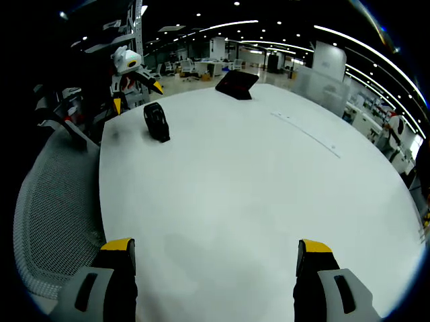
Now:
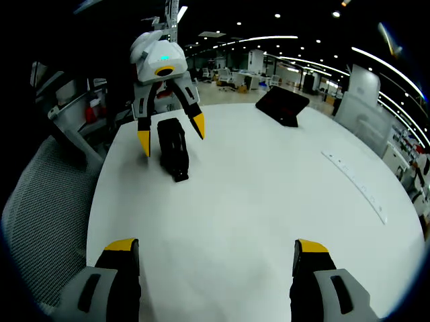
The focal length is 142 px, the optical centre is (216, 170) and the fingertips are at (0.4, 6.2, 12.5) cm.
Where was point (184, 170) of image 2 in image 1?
[166, 134]
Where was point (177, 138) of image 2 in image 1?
[160, 113]
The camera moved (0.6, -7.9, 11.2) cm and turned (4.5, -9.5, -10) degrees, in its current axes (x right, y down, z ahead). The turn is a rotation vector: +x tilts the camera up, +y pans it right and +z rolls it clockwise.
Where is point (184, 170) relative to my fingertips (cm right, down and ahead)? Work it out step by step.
Same point in image 1: (166, 134)
Lens distortion: too large to triangulate
Estimated depth ~ 24.8 cm
Right of the camera = (x - centre x) * depth / focal length = (184 - 216) * 24.8 / 142 = -5.6 cm
Down from the camera = (y - centre y) * depth / focal length = (170 - 170) * 24.8 / 142 = 0.0 cm
From the fingertips = (right, down, depth) - fingertips = (-5.6, 0.0, 24.8) - (0.4, 6.2, 12.5) = (-6.0, -6.2, 12.3) cm
Would the fingertips close on that exact spot? no
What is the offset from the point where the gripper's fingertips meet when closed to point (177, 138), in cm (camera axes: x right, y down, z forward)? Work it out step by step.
Same point in image 1: (160, 113)
Lens distortion: too large to triangulate
Estimated depth ~ 23.2 cm
Right of the camera ~ -6.7 cm
Down from the camera ~ -5.5 cm
From the fingertips = (right, down, depth) - fingertips = (-6.7, -5.5, 23.2) - (0.4, 6.2, 12.5) = (-7.1, -11.7, 10.7) cm
Would the fingertips close on that exact spot? no
